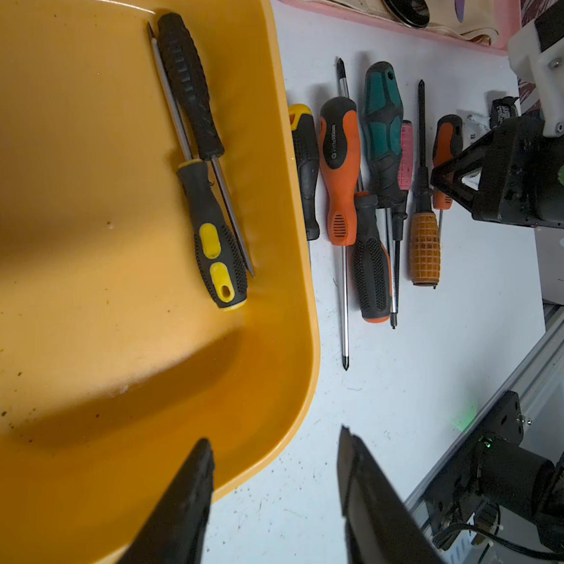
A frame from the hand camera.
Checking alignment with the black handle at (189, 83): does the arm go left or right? left
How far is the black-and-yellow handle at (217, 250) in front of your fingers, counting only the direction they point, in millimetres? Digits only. 108
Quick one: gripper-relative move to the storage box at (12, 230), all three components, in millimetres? left 123, up 32, forward 82
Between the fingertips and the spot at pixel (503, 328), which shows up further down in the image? The fingertips
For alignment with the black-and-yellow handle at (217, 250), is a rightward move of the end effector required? No
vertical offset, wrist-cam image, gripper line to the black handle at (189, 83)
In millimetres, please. up 89
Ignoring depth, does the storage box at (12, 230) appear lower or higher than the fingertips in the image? Higher
